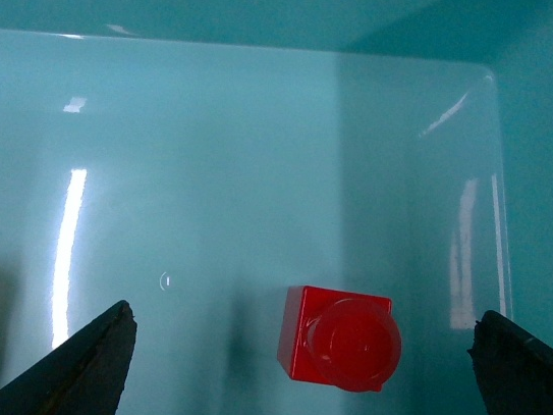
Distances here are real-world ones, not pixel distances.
how far apart point (313,16) and point (376,216)
Straight line: 8.9 cm.

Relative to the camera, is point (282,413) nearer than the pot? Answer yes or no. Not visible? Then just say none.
none

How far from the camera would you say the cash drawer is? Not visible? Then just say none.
none

Give a pixel on a red block, and its distance along the optical axis in centimeters. Not visible? Then just say none.
(340,338), 11.7 cm

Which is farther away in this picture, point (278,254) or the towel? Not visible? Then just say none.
none

